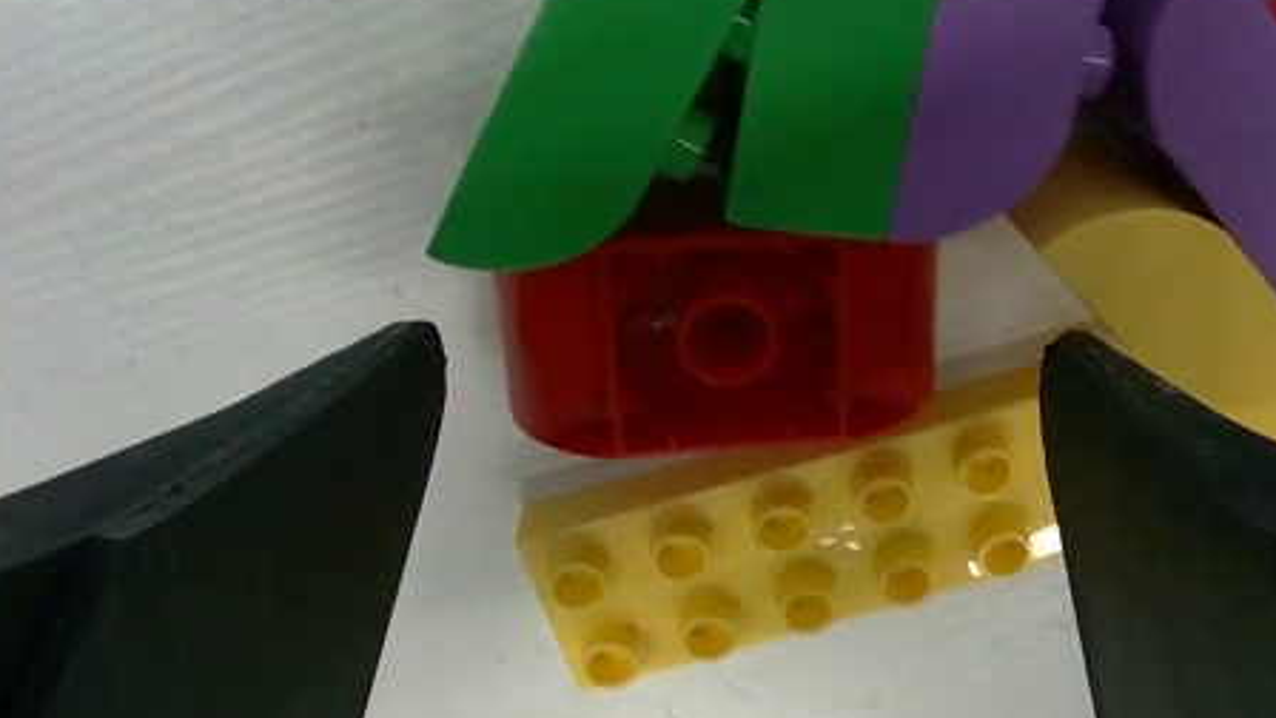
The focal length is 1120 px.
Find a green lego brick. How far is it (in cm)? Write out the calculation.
Pixel: (599, 115)
Edges: (514, 63), (698, 152)
Apparent span = sqrt((698 - 514)^2 + (152 - 63)^2) = 204 px
Actual span: about 2.3 cm
Distance from the camera = focal length * actual span / apparent span = 1120 * 2.3 / 204 = 12.6 cm
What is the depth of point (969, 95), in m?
0.13
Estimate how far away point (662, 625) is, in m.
0.18
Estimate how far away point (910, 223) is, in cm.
13.3
